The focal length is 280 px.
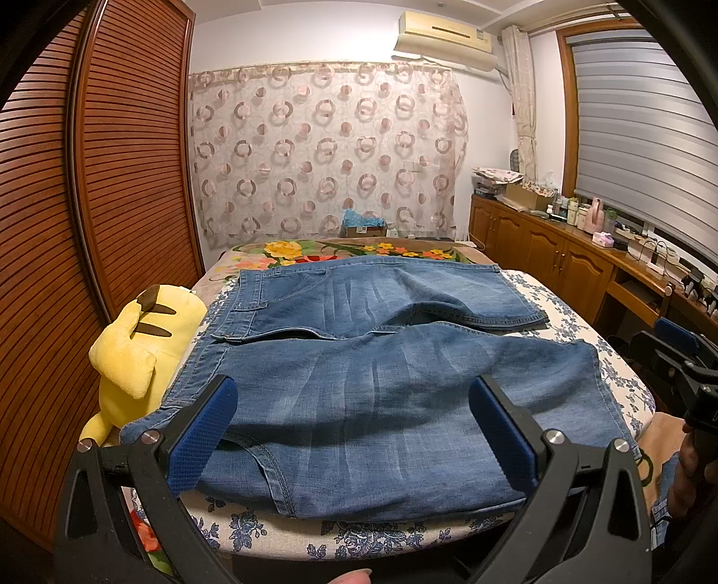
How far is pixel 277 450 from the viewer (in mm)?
187

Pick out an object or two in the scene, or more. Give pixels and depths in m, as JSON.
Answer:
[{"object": "jeans", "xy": [382, 382], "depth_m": 0.223}, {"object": "bed", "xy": [404, 537], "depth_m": 0.141}]

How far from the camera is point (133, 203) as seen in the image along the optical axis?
65.8 centimetres

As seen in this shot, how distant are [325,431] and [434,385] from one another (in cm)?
10.1

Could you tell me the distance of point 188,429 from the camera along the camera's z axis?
6.7cm

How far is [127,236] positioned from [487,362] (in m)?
0.956

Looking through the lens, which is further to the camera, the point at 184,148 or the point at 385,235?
the point at 385,235

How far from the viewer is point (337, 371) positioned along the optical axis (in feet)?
0.794

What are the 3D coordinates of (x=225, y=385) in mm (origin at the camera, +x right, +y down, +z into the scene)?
(-48, 32, 96)

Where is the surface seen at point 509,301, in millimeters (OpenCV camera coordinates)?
(271, -2, 420)

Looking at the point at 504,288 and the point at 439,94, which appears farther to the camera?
the point at 439,94

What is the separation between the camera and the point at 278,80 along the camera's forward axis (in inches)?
59.75

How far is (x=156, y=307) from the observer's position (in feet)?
1.688

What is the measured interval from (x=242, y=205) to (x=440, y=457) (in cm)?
217.0

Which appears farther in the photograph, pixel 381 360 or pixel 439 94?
pixel 439 94

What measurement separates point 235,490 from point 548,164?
2455 mm

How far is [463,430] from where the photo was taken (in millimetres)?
219

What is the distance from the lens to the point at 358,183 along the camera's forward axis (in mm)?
2003
